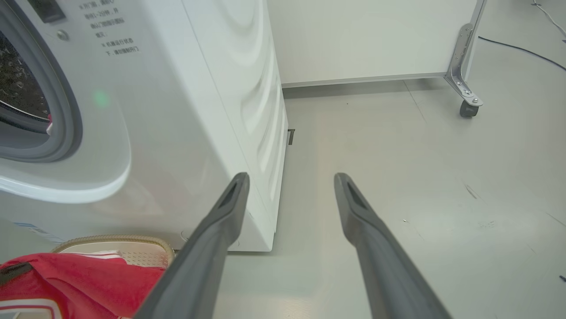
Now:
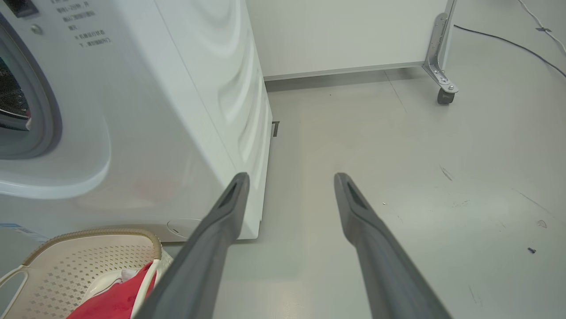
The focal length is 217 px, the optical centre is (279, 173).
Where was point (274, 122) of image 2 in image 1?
[289, 130]
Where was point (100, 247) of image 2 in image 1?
[113, 251]
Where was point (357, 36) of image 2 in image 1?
[378, 45]
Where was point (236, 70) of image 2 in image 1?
[257, 79]
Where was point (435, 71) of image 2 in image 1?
[458, 83]
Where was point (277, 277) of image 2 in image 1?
[290, 292]
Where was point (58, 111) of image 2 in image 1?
[80, 117]
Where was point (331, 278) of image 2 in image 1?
[347, 297]
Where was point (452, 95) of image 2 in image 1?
[476, 108]
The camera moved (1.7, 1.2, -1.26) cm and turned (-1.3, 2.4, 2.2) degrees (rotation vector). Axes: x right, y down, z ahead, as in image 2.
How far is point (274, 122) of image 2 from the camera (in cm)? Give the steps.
In image 1: (289, 130)
Lens distortion: small
With the camera's turn undone = (289, 130) rotated by (1.3, -2.4, -2.2) degrees = (278, 125)
Shift in x = 278 - 274 = 4 px, too small to triangulate
Depth ≈ 79.1 cm
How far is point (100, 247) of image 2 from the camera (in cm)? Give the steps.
In image 1: (113, 251)
Lens distortion: small
With the camera's turn undone = (113, 251) rotated by (1.3, -2.4, -2.2) degrees = (103, 255)
Shift in y = 255 - 247 = 8 px, too small to triangulate
Depth ≈ 42.7 cm
